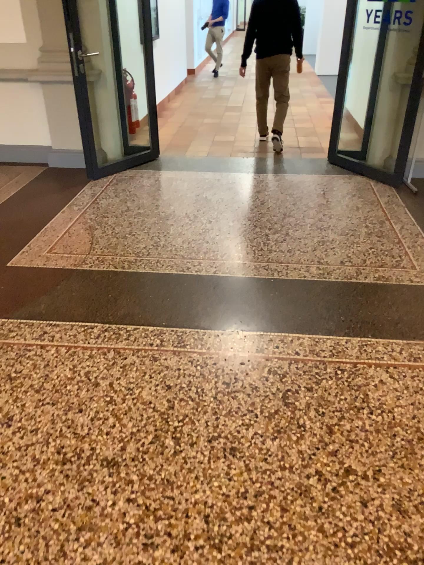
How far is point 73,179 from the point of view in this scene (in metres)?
4.41

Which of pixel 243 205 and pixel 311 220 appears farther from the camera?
pixel 243 205

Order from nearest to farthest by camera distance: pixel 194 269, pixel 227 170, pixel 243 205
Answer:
pixel 194 269
pixel 243 205
pixel 227 170

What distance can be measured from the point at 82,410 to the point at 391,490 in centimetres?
119

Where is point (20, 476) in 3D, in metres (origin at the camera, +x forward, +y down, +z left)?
(1.64, 0.70, 0.67)

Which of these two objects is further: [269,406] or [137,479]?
[269,406]

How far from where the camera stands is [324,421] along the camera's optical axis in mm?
1842

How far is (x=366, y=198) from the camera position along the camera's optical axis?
3963 mm

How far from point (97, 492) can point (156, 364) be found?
0.66 meters

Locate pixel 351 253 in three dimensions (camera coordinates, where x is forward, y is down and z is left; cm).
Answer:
(308, -15, -92)

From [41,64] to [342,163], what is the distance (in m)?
3.04

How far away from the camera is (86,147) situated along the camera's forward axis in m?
4.27

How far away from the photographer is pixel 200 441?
1.76m

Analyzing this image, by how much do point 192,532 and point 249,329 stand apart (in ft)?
3.54

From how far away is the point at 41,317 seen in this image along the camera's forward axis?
2461 mm

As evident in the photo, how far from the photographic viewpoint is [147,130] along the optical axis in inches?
188

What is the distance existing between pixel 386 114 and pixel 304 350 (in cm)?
303

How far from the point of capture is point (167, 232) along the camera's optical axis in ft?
11.1

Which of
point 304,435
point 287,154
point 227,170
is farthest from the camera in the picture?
point 287,154

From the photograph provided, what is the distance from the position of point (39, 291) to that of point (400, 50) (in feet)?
11.7

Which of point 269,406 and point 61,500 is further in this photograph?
point 269,406

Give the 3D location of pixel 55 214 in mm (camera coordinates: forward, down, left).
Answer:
(3678, -491, 1227)

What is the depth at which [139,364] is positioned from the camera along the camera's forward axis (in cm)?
213
